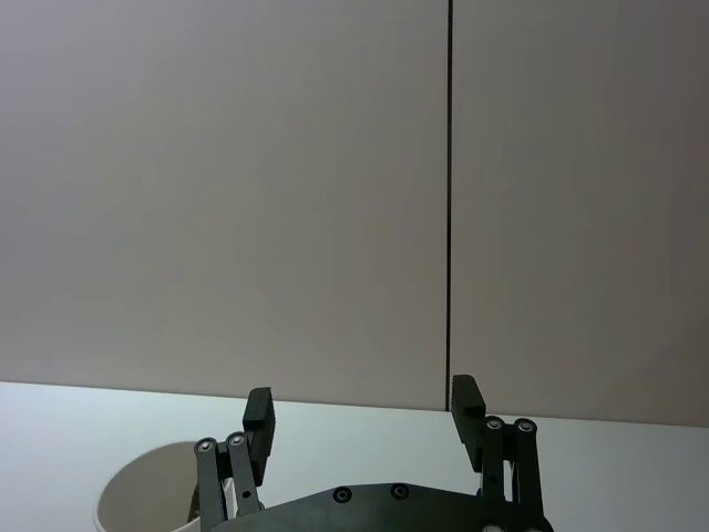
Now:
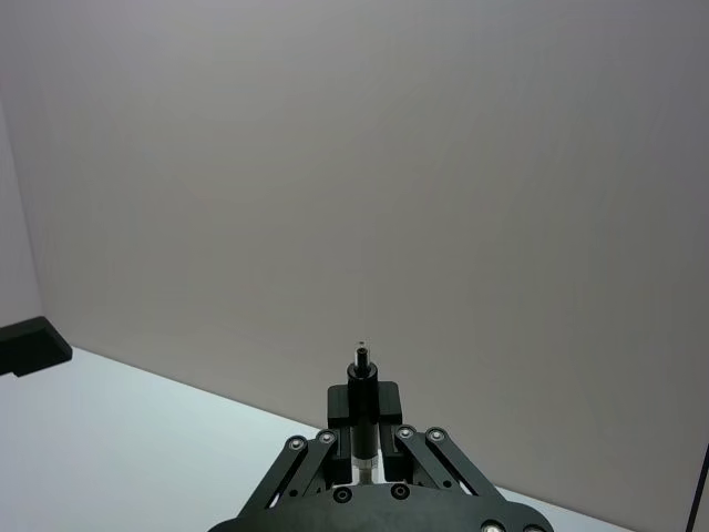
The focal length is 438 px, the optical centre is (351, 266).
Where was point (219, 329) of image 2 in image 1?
[47, 319]
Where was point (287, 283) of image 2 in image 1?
[104, 262]
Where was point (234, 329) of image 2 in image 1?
[62, 316]
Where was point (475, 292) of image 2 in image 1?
[265, 241]
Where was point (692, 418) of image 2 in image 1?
[432, 311]
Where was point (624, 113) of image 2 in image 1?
[341, 81]
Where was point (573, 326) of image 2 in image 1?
[341, 256]
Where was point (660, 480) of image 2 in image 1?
[422, 363]
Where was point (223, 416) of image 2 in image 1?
[63, 401]
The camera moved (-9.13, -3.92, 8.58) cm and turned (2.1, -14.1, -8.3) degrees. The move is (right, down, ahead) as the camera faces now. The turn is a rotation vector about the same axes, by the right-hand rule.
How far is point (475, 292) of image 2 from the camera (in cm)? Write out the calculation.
Match in image 1: (265, 241)
Lens distortion: small
Without the rotation = (265, 241) rotated by (-2.1, 14.1, 8.3) degrees = (377, 253)
Shift in x = 377 - 475 = -98 px
Pixels from centre = 377 - 351 = 26 px
Depth = (focal length · move right - pixels from centre · move ahead) / shift = (438 · (-9.13) - 26 · 8.58) / (-98) = (-3998.94 - 223.08) / (-98) = -4222.02 / (-98) = 43.1 cm
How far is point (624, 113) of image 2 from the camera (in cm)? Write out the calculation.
Match in image 1: (341, 81)
Lens distortion: small
Without the rotation = (341, 81) rotated by (-2.1, 14.1, 8.3) degrees = (476, 102)
Shift in x = 476 - 624 = -148 px
Pixels from centre = 476 - 351 = 125 px
Depth = (focal length · move right - pixels from centre · move ahead) / shift = (438 · (-9.13) - 125 · 8.58) / (-148) = (-3998.94 - 1072.5) / (-148) = -5071.44 / (-148) = 34.3 cm
